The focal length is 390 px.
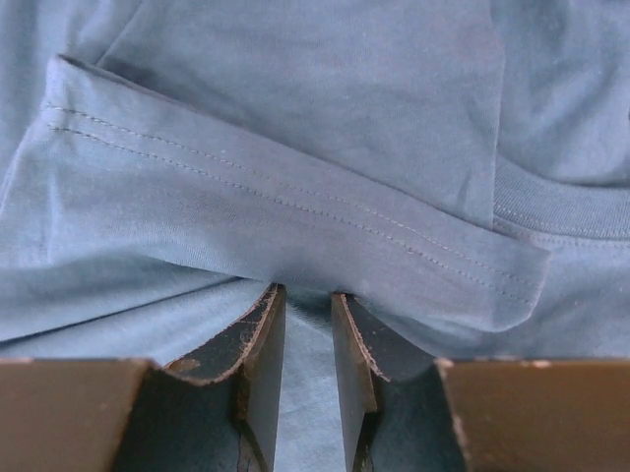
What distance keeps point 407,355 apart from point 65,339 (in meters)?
0.14

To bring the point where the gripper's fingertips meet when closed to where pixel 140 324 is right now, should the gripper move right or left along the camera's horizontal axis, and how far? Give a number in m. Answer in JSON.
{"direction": "left", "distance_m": 0.065}

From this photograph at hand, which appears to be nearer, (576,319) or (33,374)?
(33,374)

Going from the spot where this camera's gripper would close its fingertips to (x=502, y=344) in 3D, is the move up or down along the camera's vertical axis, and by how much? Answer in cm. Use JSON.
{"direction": "down", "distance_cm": 2.0}

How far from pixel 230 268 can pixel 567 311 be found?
127mm

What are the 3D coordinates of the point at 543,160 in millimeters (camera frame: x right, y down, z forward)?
(81, -27, 135)

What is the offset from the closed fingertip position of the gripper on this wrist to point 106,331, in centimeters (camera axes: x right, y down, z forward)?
(-8.0, 1.7, 0.2)

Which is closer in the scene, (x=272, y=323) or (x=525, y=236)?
(x=272, y=323)

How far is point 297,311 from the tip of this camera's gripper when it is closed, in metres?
0.009

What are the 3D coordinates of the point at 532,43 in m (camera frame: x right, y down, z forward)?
(0.074, -0.065, 0.128)

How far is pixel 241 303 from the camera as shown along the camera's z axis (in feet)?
0.48

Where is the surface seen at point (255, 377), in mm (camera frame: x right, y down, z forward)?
(-12, 29, 78)

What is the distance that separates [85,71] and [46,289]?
0.08 metres

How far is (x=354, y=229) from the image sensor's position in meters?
0.14

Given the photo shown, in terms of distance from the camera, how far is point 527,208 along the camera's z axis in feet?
0.45

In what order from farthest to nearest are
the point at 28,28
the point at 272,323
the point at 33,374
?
the point at 28,28 → the point at 272,323 → the point at 33,374

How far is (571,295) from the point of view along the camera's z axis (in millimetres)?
142

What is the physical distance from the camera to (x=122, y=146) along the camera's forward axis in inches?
5.29

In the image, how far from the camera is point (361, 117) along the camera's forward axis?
0.436 feet

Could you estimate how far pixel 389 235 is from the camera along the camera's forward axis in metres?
0.14

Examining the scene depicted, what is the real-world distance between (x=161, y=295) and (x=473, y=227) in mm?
119

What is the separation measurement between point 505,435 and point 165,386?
0.03m

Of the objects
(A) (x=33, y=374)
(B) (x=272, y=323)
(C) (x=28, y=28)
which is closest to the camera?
(A) (x=33, y=374)

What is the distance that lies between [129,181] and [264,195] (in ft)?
0.16

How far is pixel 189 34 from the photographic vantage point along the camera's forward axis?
5.11 inches

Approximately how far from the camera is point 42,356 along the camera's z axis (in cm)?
15.3
